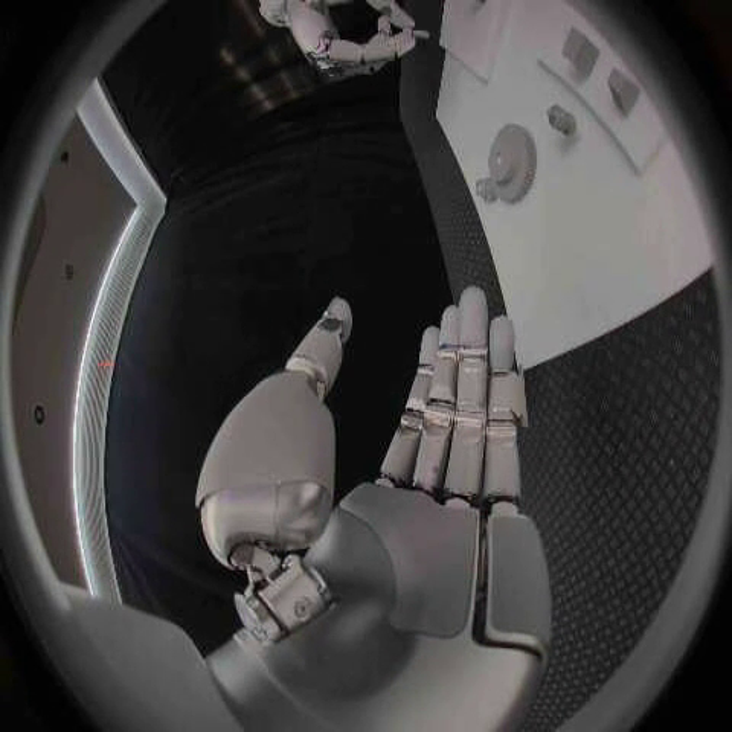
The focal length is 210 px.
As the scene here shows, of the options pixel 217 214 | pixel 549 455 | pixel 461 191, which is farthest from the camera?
pixel 217 214

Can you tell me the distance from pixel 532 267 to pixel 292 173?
1.124 metres

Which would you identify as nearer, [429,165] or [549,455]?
[549,455]

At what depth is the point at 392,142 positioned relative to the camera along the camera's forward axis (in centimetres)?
90.5

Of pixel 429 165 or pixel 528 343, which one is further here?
pixel 429 165

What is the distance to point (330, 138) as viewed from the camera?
2.943 ft

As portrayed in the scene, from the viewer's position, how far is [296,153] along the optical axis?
0.871m

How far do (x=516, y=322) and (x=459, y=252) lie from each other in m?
0.144

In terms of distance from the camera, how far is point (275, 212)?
76.1 cm

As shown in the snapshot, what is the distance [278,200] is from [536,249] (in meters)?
1.009

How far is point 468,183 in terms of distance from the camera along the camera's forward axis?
0.675 feet

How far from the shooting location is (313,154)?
86.3cm

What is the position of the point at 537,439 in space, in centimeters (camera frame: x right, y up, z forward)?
(15.9, -5.5, 15.4)

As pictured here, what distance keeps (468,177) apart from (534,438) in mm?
254

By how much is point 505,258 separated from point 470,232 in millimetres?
86

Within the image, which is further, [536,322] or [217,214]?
[217,214]

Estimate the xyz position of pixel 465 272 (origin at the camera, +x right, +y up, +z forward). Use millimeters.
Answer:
(137, 108, 265)

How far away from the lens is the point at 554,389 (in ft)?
0.439

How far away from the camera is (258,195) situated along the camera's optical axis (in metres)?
0.793

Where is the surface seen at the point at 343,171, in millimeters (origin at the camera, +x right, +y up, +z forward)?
(-122, 754, 826)

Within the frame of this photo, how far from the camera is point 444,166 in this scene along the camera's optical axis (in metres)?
0.269

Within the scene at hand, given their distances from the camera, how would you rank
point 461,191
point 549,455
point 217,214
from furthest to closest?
1. point 217,214
2. point 461,191
3. point 549,455

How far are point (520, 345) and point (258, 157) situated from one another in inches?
56.61
